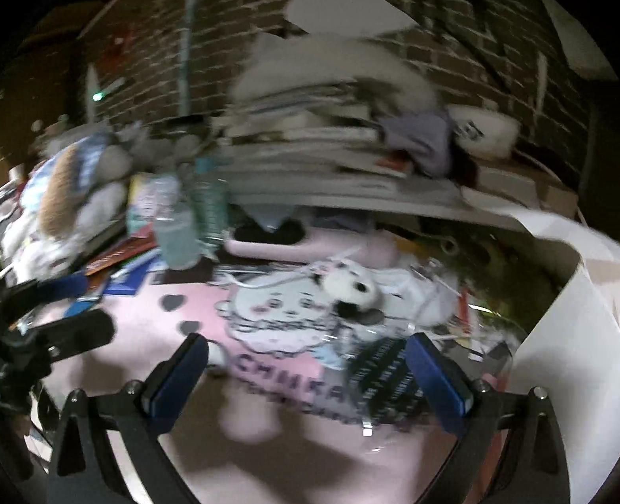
**Question:** Point to a black foil packet, then give the depth in centimetres.
**Answer:** column 387, row 376, 14.1 cm

**Question:** Does the camera see pixel column 214, row 219 at a greater distance than pixel column 511, row 298? True or false?
**Answer:** True.

**Question:** Where in the image do you see the panda plush, and how far from the camera (in centimetres)?
**Answer:** column 350, row 292, 20.3 cm

**Question:** Where in the image do you see a pink mat, and how far from the camera (in centimetres)?
**Answer:** column 268, row 423, 12.7 cm

